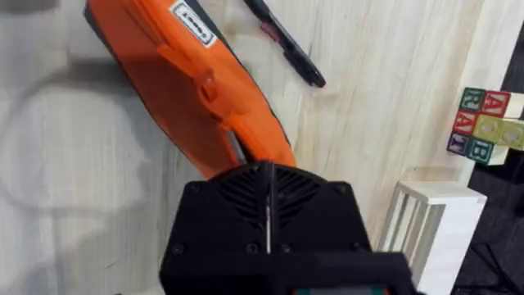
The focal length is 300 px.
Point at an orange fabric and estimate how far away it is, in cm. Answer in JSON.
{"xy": [201, 94], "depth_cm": 17.9}
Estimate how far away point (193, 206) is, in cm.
15.6
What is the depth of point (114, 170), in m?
0.271
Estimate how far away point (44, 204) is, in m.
0.259
